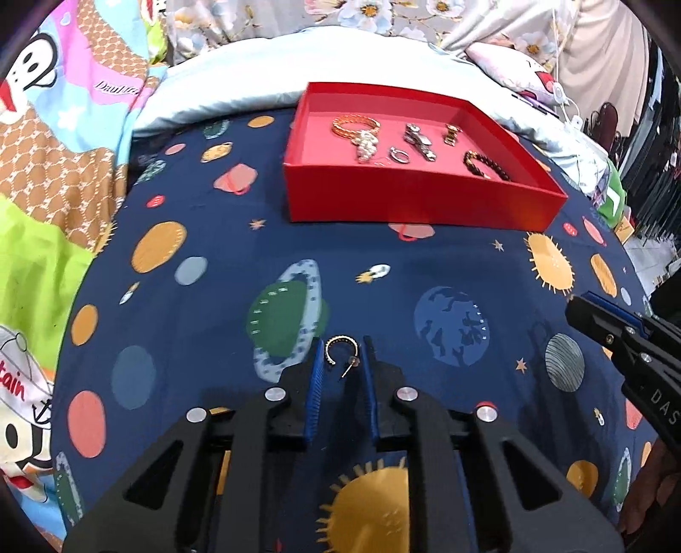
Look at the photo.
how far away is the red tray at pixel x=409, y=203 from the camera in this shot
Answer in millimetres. Around 175 millimetres
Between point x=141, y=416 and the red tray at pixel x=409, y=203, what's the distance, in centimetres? Around 22.2 centimetres
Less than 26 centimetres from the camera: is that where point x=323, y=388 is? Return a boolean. True
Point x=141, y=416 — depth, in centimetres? Around 10.2 centimetres
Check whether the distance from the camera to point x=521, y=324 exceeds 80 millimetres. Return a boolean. True
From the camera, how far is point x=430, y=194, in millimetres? Around 167 millimetres
